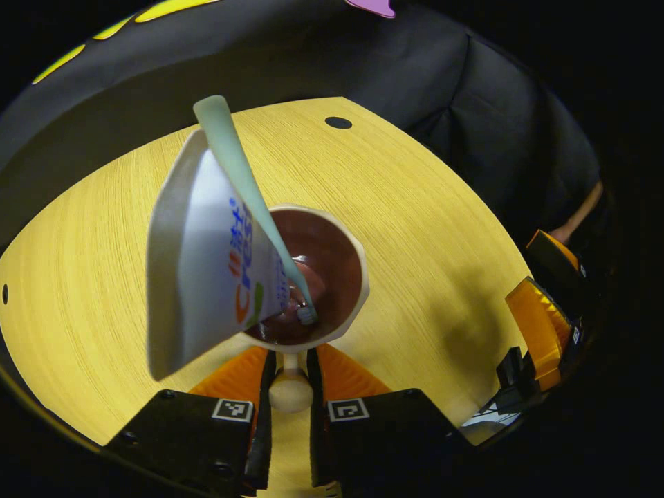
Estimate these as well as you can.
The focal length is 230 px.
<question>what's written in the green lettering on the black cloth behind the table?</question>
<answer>no green lettering there, just yellow and purple shapes</answer>
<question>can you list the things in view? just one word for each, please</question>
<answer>toothpaste, toothbrush, cup, table, gripper</answer>
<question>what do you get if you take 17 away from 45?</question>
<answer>you get 28</answer>
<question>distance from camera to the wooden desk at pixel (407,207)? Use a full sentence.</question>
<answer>Relative to the camera, the wooden desk at pixel (407,207) sits at a depth of 28.5 cm.</answer>
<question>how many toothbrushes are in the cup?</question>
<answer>there's one toothbrush in it.</answer>
